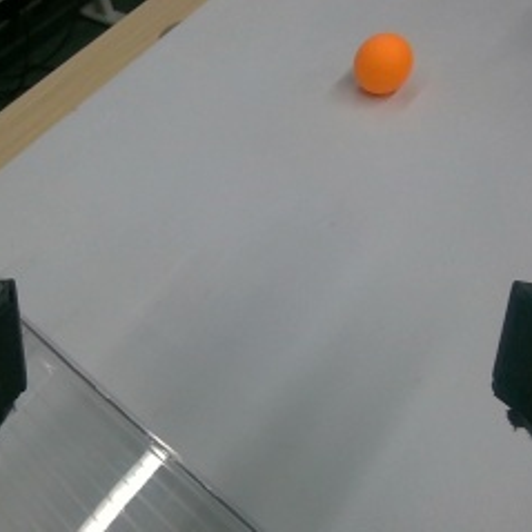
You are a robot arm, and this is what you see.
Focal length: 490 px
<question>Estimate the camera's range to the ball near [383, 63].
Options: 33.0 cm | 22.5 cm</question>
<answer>33.0 cm</answer>
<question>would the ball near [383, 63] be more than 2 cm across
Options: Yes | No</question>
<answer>Yes</answer>
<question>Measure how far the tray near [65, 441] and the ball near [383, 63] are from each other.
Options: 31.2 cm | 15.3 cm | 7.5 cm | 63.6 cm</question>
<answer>31.2 cm</answer>
